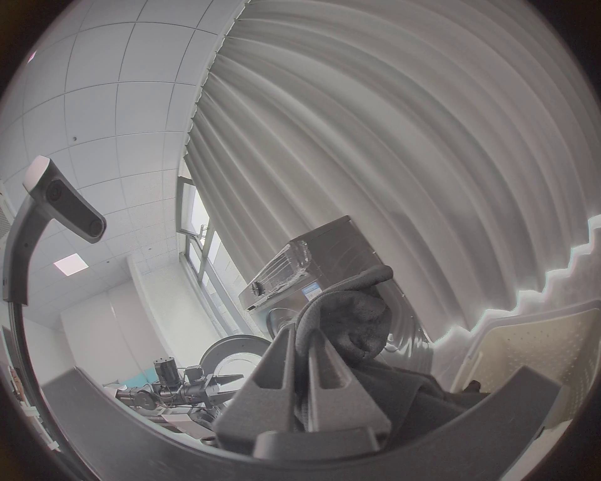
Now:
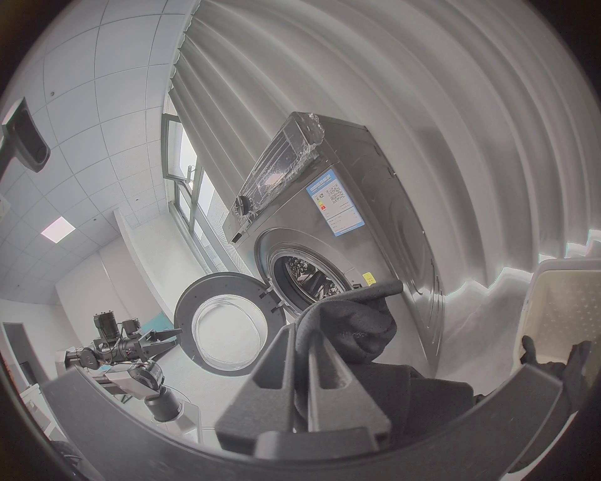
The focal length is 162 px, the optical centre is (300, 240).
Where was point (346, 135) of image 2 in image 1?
[329, 242]
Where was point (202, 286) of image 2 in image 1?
[224, 345]
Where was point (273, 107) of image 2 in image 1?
[276, 190]
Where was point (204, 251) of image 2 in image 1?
[210, 300]
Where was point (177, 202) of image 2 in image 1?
[187, 253]
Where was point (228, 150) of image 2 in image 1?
[239, 221]
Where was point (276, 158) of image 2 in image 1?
[281, 268]
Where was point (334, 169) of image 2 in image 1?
[318, 281]
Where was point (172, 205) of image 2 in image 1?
[182, 256]
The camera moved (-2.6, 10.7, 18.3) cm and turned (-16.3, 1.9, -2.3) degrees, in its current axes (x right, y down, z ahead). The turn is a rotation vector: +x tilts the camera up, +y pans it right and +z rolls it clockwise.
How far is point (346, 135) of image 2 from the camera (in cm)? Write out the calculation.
Match in image 1: (329, 242)
Lens distortion: too large to triangulate
Depth ≈ 33.3 cm
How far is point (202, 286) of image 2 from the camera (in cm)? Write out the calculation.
Match in image 1: (224, 345)
Lens distortion: too large to triangulate
Depth ≈ 54.1 cm
